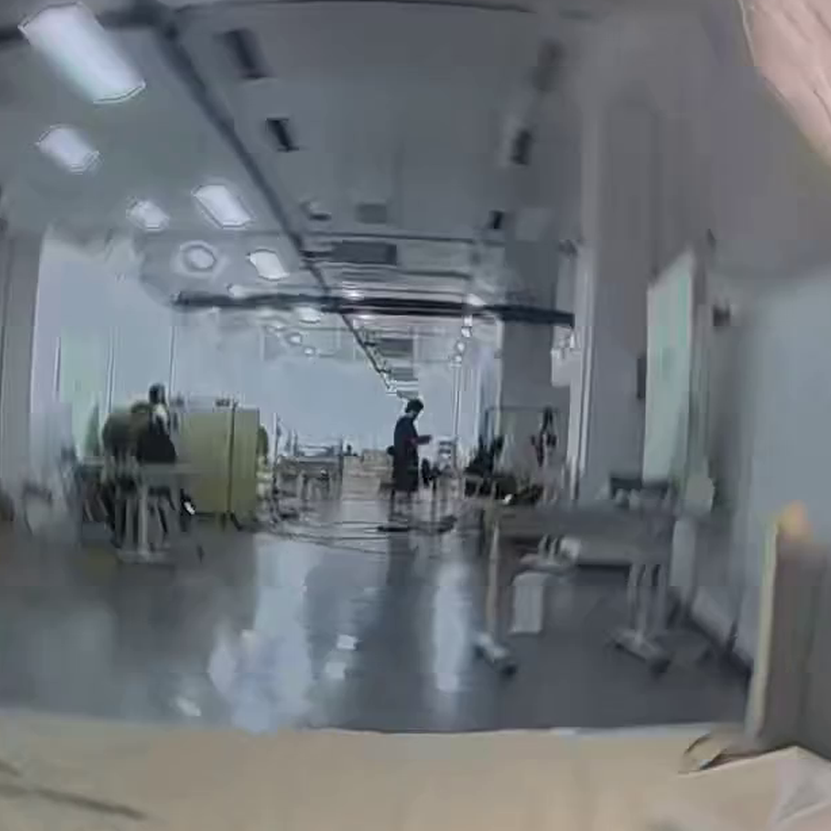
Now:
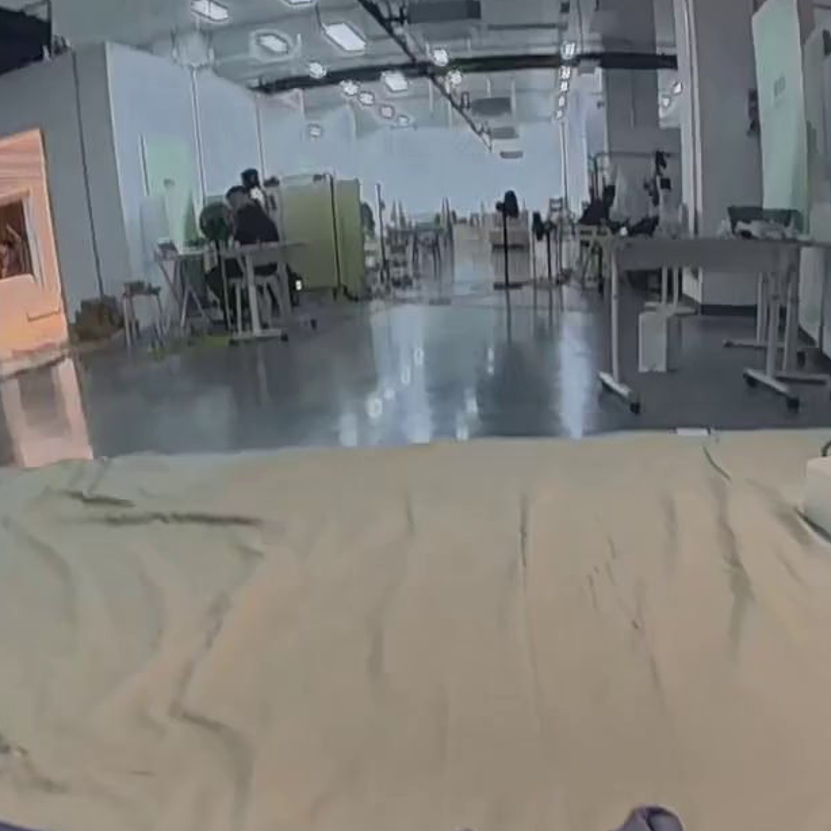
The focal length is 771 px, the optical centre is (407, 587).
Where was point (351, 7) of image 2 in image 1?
[277, 235]
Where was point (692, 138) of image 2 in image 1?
[581, 400]
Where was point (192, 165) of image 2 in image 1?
[104, 371]
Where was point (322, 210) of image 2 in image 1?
[221, 437]
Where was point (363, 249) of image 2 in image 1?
[256, 478]
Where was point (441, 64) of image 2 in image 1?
[353, 301]
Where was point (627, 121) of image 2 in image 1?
[521, 374]
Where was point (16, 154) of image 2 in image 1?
out of view
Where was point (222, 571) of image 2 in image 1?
out of view
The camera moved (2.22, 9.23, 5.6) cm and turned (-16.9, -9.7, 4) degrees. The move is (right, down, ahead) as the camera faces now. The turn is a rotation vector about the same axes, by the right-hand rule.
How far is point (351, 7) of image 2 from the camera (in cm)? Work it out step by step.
Match in image 1: (277, 235)
Lens distortion: too large to triangulate
Depth by eye ≈ 606.9 cm
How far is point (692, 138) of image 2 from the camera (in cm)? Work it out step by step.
Match in image 1: (581, 400)
Lens distortion: too large to triangulate
Depth by eye ≈ 502.9 cm
